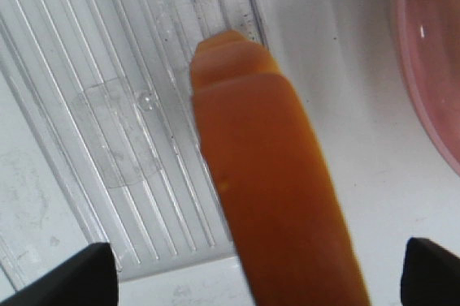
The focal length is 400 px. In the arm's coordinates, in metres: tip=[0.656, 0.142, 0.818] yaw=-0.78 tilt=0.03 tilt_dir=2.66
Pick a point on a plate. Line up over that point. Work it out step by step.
Plate: pixel (449, 69)
Going straight down, the gripper lands at: (261, 162)
Error right in the image ≈ 0.079 m
Error up in the image ≈ 0.050 m
Image right, in the arm's axes = (cos(yaw), sin(yaw)) = (cos(-0.78), sin(-0.78)) = (0.711, -0.703)
Image up, in the arm's axes = (-sin(yaw), cos(yaw)) = (0.703, 0.711)
Move = error right × image right + error up × image up = 0.079 × (0.711, -0.703) + 0.050 × (0.703, 0.711) = (0.091, -0.020) m
New position = tip + move = (0.656, 0.142) + (0.091, -0.020) = (0.747, 0.122) m
Length of the move = √(0.091² + (-0.020)²) = 0.093 m
Lined up before moving (within 0.02 m)? 0.093 ≥ 0.02, so no
